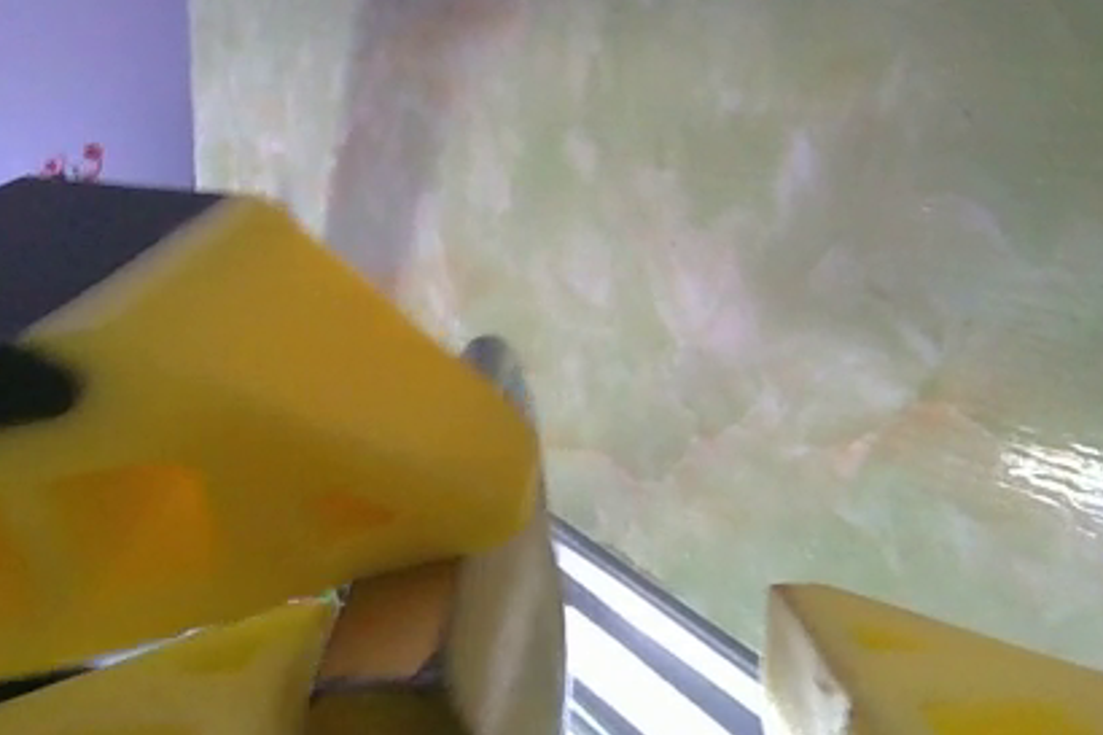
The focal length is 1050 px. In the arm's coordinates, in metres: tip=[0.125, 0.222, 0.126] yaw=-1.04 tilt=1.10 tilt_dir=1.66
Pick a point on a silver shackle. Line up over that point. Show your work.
Silver shackle: pixel (517, 647)
Spot straight below the gripper: (551, 641)
Gap right in the picture ≈ 0.007 m (measured parallel to the ground, though from here the point appears left of the landing spot)
Gap up in the picture ≈ 0.004 m
Picture right, in the arm's axes = (cos(yaw), sin(yaw)) = (cos(-1.04), sin(-1.04)) = (0.506, -0.862)
Picture up, in the arm's axes = (-sin(yaw), cos(yaw)) = (0.862, 0.506)
Move = gap right × picture right + gap up × picture up = 0.007 × (0.506, -0.862) + 0.004 × (0.862, 0.506) = (0.007, -0.004) m
New position = tip + move = (0.125, 0.222) + (0.007, -0.004) = (0.132, 0.218) m
Distance to move = √(0.007² + (-0.004)²) = 0.008 m
Lined up to begin with (within 0.02 m)? 0.008 < 0.02, so yes
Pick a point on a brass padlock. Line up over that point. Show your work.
Brass padlock: pixel (396, 617)
Spot straight below the gripper: (551, 641)
Gap right in the picture ≈ 0.011 m (measured parallel to the ground, though from here the point appears left of the landing spot)
Gap up in the picture ≈ 0.010 m
Picture right, in the arm's axes = (cos(yaw), sin(yaw)) = (cos(-1.04), sin(-1.04)) = (0.506, -0.862)
Picture up, in the arm's axes = (-sin(yaw), cos(yaw)) = (0.862, 0.506)
Move = gap right × picture right + gap up × picture up = 0.011 × (0.506, -0.862) + 0.010 × (0.862, 0.506) = (0.014, -0.004) m
New position = tip + move = (0.125, 0.222) + (0.014, -0.004) = (0.139, 0.218) m
Distance to move = √(0.014² + (-0.004)²) = 0.015 m
Lined up to begin with (within 0.02 m)? 0.015 < 0.02, so yes
